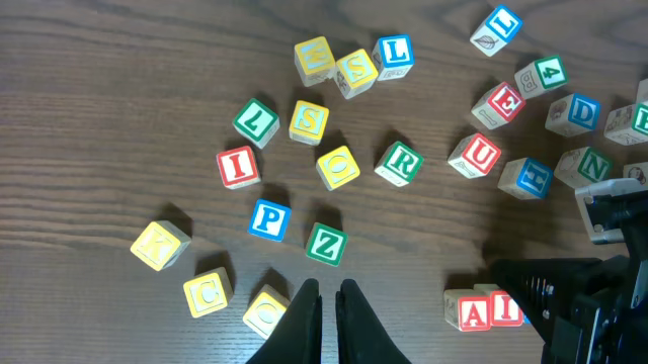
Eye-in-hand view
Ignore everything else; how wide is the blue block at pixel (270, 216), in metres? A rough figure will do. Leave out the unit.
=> 0.03
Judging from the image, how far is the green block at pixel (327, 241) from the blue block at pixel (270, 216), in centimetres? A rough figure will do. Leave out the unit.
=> 5
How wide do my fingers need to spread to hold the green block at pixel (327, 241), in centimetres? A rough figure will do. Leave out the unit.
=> 3
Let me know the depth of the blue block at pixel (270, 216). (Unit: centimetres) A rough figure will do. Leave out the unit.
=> 28
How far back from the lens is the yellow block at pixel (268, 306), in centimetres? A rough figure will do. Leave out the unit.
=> 27
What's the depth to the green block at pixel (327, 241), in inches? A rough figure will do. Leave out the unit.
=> 11
